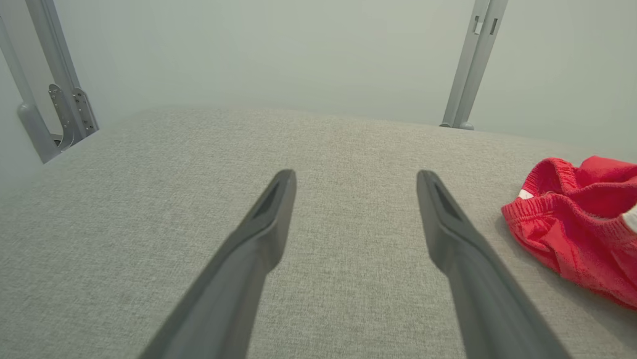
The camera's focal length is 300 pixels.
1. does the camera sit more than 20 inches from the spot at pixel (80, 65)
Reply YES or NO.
YES
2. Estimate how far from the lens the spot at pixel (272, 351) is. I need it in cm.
about 18.5 centimetres
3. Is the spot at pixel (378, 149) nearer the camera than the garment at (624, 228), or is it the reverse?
the garment at (624, 228)
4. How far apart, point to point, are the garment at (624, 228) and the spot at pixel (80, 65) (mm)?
about 1069 millimetres
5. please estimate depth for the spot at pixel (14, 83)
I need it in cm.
about 68.2 centimetres
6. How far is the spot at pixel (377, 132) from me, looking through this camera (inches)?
about 16.2 inches
